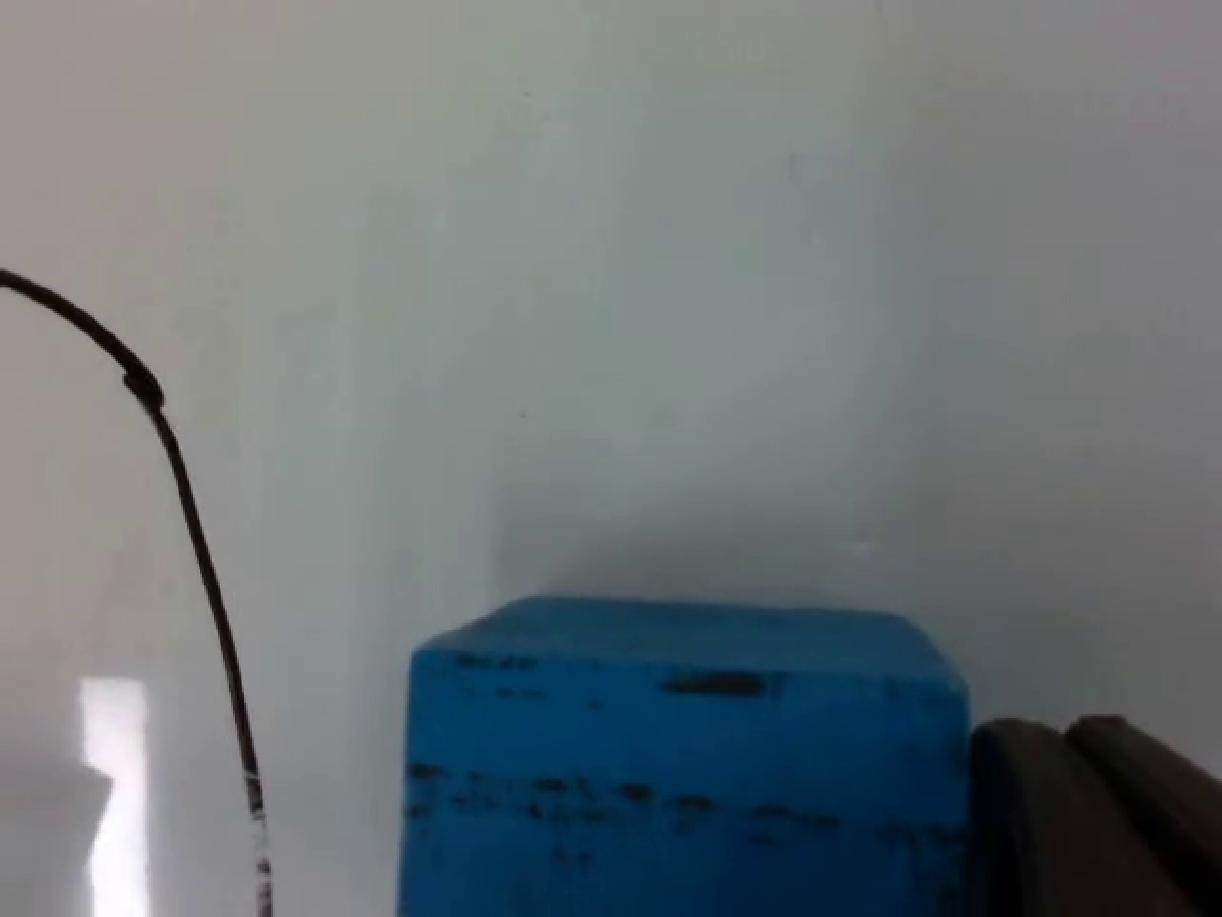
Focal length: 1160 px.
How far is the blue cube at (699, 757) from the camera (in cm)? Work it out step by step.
True span ≈ 5.1 cm
Endpoints: (407, 757), (967, 757)
Span in pixels = 967 − 407 = 560 px
Depth = focal length × true span ÷ span in pixels = 1160 × 5.1 ÷ 560 = 10.6 cm
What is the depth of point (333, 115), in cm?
16.3
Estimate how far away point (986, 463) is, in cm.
14.5
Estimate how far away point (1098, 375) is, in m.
0.143
